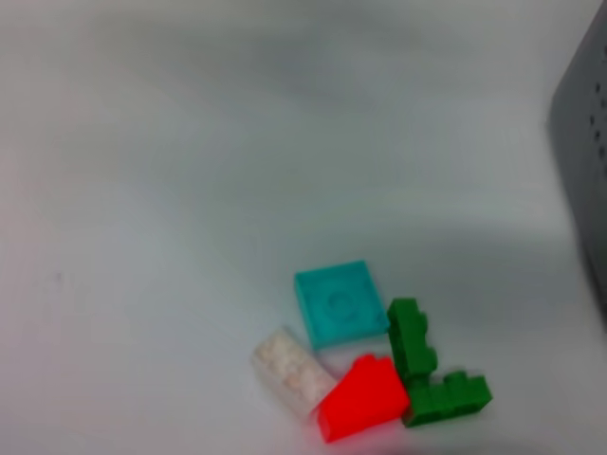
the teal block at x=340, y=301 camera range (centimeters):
23.1
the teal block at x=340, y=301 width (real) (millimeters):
33
